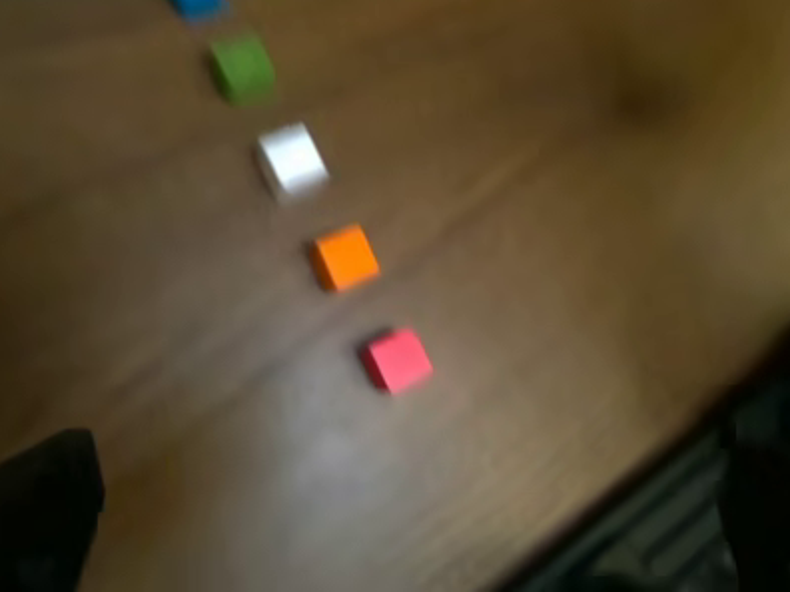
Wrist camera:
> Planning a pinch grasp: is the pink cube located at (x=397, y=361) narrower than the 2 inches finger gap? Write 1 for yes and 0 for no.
1
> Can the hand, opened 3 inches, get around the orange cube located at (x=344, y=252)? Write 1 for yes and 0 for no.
1
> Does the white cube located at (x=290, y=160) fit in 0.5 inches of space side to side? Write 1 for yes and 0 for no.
0
